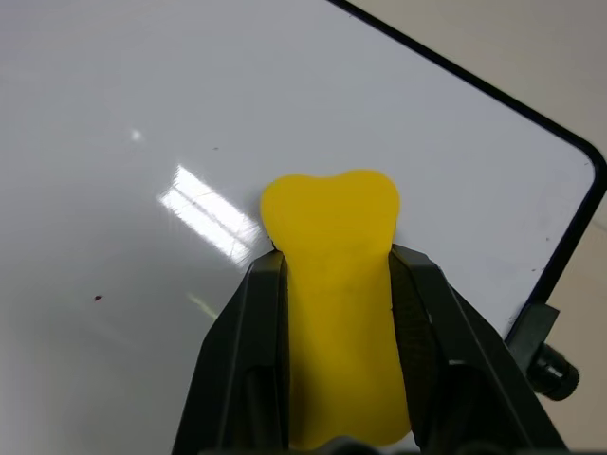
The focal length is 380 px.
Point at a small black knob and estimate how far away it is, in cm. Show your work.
Pixel: (553, 376)
Opposite edges: (532, 362), (574, 389)
Span in the image = √((574 - 532)² + (389 - 362)²) = 50 px
Real span ≈ 1.4 cm
Distance from the camera = focal length · real span / span in the image = 380 · 1.4 / 50 = 10.6 cm
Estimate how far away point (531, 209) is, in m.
0.115
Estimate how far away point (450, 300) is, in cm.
7.1
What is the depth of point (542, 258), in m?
0.111
